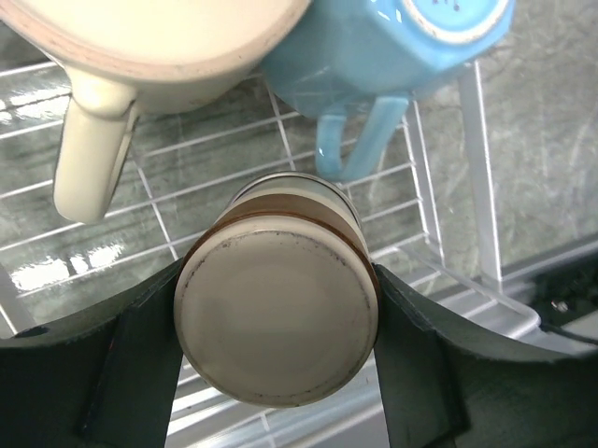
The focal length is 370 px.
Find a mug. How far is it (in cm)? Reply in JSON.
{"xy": [277, 289], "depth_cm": 11.0}
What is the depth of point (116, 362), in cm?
8.3
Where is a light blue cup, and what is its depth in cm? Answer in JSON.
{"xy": [358, 56], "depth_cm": 12.7}
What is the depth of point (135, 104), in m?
0.108
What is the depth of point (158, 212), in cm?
25.0
